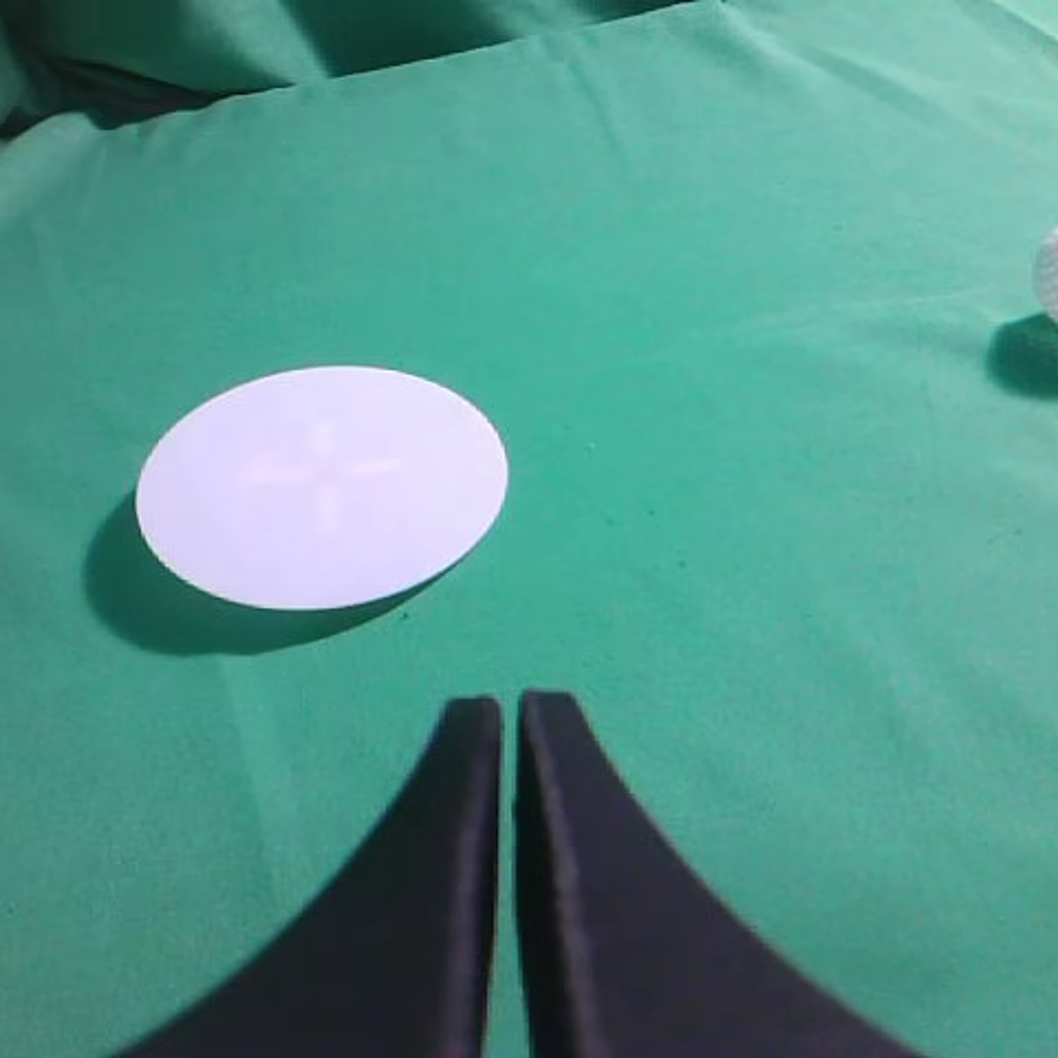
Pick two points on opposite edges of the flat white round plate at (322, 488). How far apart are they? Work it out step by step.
True size ~ 11.8 cm
Edge pixels: (137, 488), (505, 488)
Size in the image = 505 - 137 = 368 px
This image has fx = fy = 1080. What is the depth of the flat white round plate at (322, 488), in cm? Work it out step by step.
Distance from the camera = focal length * true size / size in the image = 1080 * 11.8 / 368 = 34.6 cm
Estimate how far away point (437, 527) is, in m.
0.329
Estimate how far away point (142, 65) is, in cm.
65.0
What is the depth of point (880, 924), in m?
0.224
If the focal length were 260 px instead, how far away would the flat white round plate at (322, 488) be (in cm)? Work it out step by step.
Distance from the camera = focal length * true size / size in the image = 260 * 11.8 / 368 = 8.3 cm
